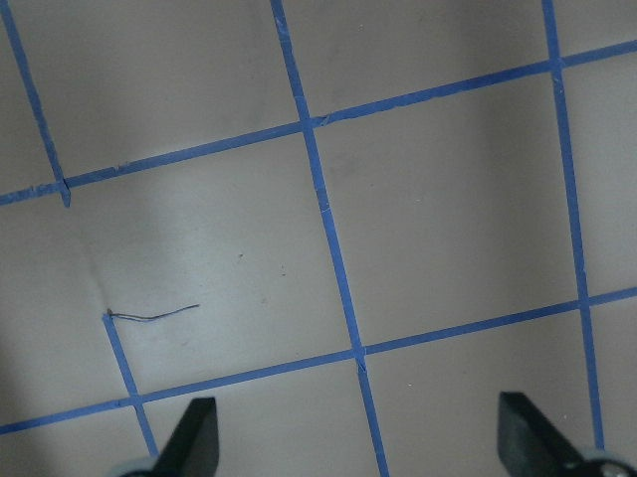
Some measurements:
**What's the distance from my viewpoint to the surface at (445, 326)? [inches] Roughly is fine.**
19 inches.

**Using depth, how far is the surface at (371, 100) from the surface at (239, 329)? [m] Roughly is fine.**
0.27 meters.

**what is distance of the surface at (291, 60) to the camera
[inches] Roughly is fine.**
17 inches.

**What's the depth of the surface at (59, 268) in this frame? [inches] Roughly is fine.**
19 inches.

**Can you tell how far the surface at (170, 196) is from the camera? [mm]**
455 millimeters.

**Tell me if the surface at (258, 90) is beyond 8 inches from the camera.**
Yes.

